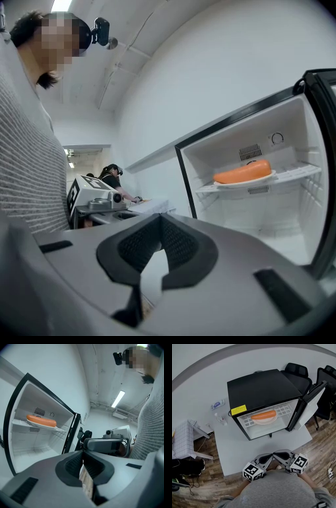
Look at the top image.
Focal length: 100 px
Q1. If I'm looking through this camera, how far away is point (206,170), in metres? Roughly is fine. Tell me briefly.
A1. Point (206,170) sits 0.42 m from the camera.

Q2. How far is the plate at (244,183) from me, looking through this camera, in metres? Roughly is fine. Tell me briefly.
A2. The plate at (244,183) lies at roughly 0.23 m from the camera.

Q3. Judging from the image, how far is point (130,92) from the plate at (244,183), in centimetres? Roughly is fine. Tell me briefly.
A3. The real-world distance between point (130,92) and the plate at (244,183) is approximately 216 cm.

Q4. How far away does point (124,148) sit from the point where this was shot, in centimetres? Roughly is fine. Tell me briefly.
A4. The z-distance from the camera to point (124,148) is 188 cm.

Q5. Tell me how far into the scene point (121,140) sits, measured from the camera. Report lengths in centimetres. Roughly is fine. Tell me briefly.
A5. From where the picture was taken, point (121,140) is about 192 cm away.

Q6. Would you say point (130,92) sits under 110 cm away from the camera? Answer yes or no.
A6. no

